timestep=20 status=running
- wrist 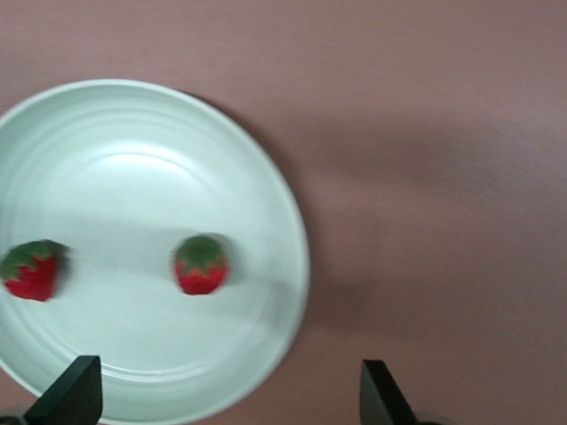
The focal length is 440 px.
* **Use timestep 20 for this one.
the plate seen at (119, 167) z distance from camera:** 243 mm
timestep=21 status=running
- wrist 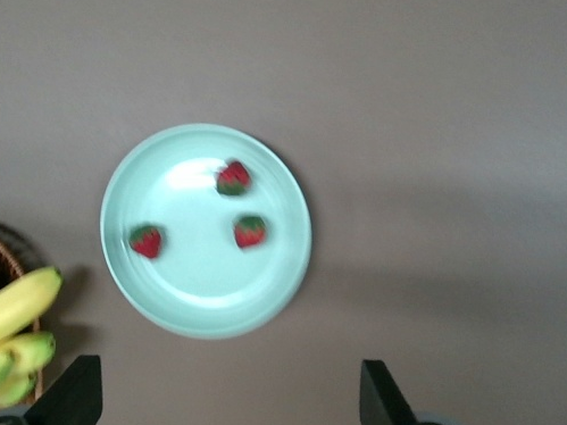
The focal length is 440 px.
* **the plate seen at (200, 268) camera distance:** 429 mm
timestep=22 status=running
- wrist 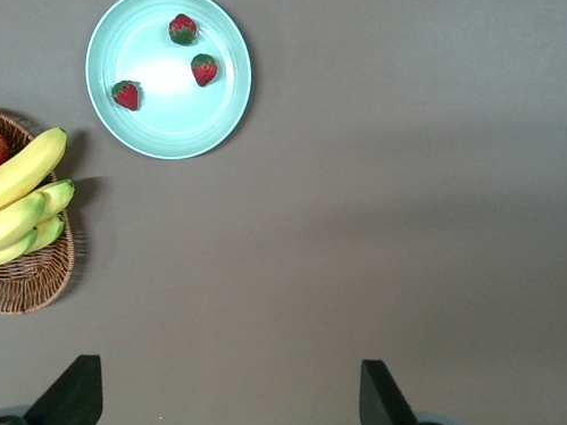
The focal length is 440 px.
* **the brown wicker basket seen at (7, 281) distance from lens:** 589 mm
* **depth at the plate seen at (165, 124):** 548 mm
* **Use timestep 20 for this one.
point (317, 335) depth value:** 269 mm
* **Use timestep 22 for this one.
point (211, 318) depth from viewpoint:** 624 mm
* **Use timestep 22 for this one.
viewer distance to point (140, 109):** 544 mm
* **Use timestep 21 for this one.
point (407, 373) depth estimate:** 435 mm
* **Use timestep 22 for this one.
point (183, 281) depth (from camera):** 609 mm
